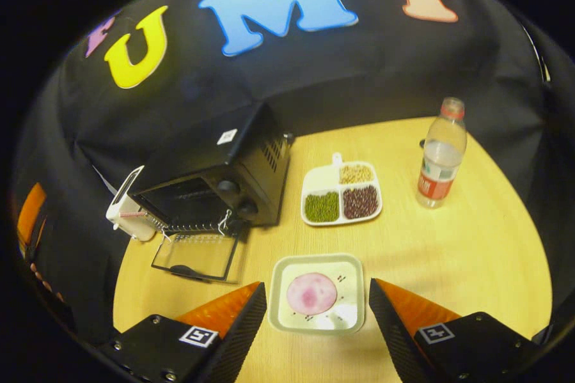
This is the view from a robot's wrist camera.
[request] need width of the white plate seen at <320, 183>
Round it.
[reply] Probably around 6 inches.
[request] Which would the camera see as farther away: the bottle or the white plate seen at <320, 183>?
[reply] The white plate, it's more distant.
